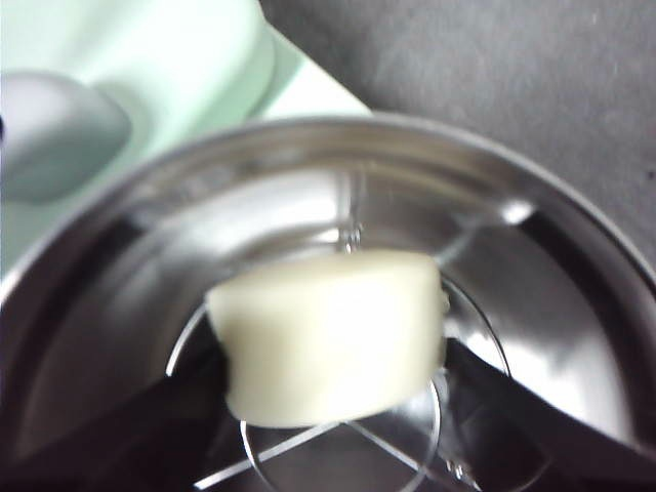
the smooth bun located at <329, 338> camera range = 9.9 centimeters.
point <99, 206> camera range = 9.4 centimeters.
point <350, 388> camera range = 10.1 centimeters.
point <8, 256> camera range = 13.7 centimeters.
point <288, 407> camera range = 10.0 centimeters.
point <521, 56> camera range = 24.0 centimeters.
